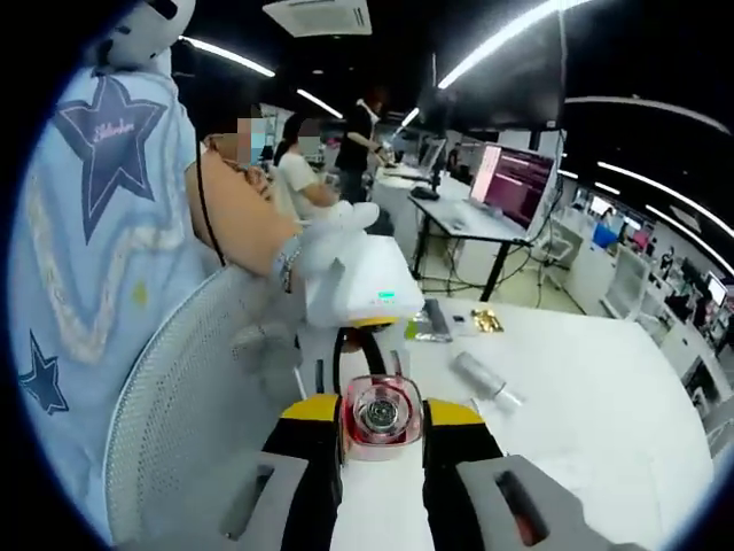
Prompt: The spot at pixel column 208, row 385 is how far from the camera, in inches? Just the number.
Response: 6.3

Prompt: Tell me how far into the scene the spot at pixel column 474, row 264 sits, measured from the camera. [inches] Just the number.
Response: 79.9

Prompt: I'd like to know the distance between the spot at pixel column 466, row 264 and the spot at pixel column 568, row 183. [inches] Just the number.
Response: 151.1

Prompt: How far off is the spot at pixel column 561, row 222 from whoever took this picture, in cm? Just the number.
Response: 249.8

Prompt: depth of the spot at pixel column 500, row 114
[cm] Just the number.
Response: 53.2

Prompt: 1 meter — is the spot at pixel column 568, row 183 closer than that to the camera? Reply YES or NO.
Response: NO.

